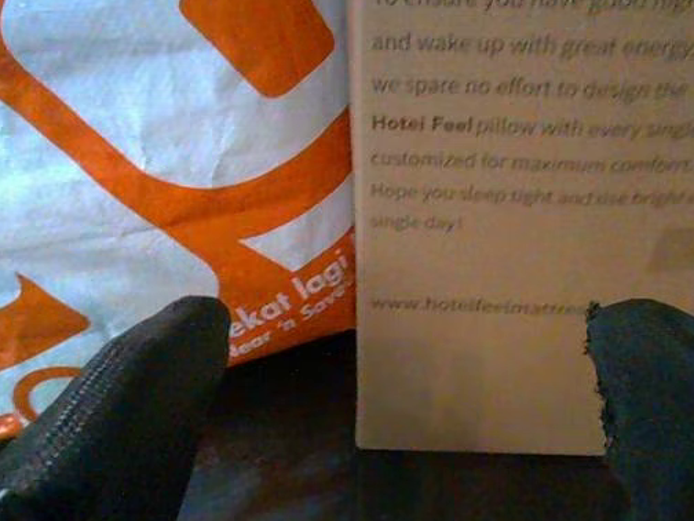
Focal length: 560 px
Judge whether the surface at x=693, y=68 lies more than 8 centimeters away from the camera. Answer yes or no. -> yes
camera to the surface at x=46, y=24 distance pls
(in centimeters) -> The surface at x=46, y=24 sits about 21.8 centimeters away.
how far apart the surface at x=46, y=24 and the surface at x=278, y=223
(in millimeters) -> 136 millimeters
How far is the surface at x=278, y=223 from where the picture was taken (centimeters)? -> Roughly 30.0 centimeters from the viewpoint.
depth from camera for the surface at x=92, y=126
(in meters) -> 0.244 meters from the camera.
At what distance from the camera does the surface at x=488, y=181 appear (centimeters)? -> About 20.9 centimeters.
